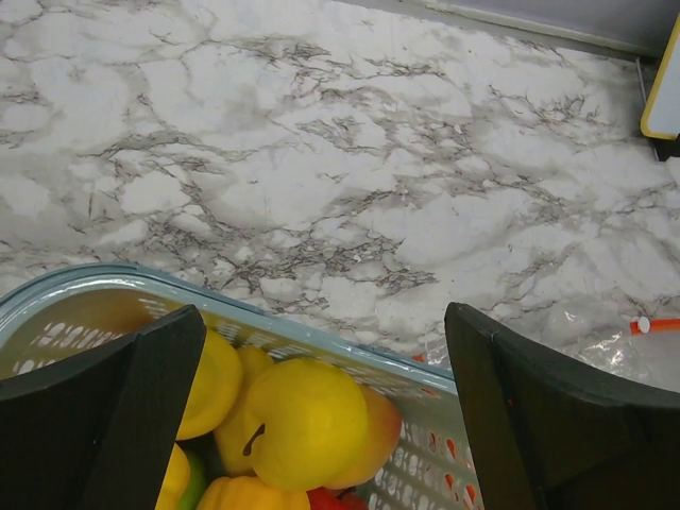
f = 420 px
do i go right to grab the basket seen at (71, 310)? no
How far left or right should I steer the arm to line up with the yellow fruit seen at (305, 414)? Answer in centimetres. left by 1.5 cm
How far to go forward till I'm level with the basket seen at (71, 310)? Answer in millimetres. 29 mm
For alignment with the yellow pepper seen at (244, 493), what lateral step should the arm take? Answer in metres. left by 0.054 m
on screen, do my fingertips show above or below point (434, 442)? above
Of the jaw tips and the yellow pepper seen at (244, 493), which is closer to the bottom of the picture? the yellow pepper seen at (244, 493)
